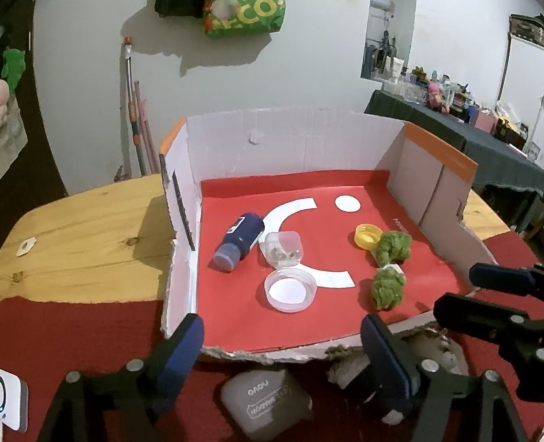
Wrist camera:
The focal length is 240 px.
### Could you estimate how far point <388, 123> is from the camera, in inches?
10.6 in

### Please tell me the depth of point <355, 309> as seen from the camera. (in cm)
17.6 cm

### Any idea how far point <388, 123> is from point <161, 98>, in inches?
43.1 in

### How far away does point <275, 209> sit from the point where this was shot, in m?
0.282 m

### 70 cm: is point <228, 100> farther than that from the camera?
Yes

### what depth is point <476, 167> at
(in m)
0.169 m

